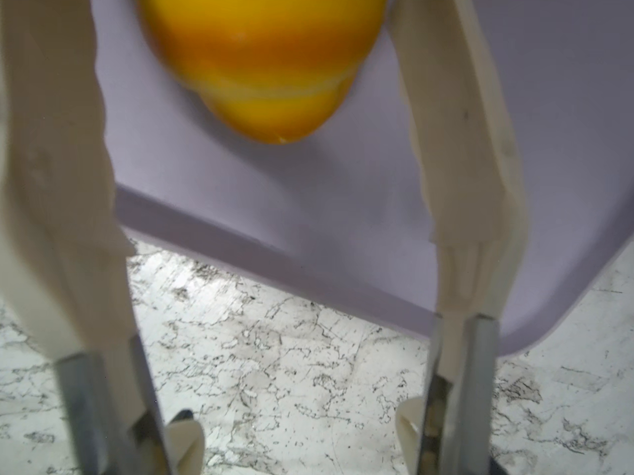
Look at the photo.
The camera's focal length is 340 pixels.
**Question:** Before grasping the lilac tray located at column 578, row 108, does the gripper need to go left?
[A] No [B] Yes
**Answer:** A

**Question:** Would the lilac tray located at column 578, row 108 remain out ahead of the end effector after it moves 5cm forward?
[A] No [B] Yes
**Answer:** B

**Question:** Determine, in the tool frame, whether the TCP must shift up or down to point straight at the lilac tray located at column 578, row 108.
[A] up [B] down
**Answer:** A

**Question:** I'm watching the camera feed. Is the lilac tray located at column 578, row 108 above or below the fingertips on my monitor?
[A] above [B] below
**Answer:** A

